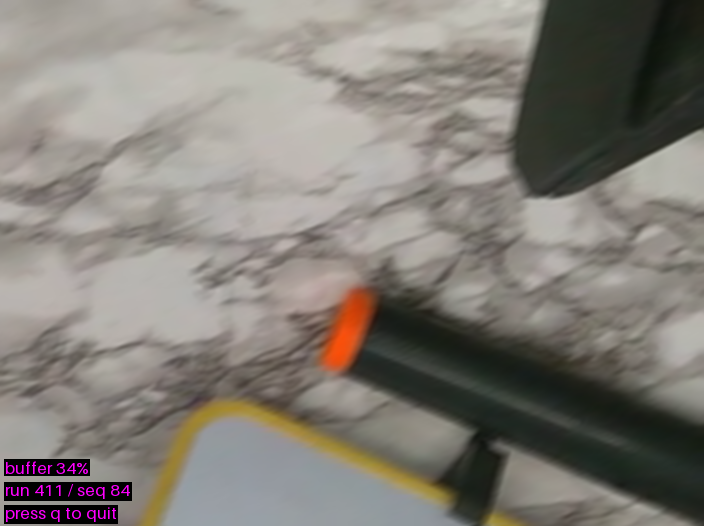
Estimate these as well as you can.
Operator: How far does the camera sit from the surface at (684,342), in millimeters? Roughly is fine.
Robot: around 408 mm
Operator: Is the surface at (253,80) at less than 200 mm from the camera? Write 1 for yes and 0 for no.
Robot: 0
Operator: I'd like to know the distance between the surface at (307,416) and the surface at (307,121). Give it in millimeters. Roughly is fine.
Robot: around 121 mm
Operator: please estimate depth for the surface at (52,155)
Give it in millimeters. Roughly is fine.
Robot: around 384 mm
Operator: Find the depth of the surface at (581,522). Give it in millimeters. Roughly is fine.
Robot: around 427 mm
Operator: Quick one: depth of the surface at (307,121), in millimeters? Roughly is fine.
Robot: around 382 mm
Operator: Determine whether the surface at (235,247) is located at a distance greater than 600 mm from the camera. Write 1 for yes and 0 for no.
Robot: 0
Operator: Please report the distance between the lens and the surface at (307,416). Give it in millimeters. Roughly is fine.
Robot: around 415 mm
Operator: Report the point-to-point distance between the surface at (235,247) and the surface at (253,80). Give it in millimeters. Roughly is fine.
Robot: around 65 mm
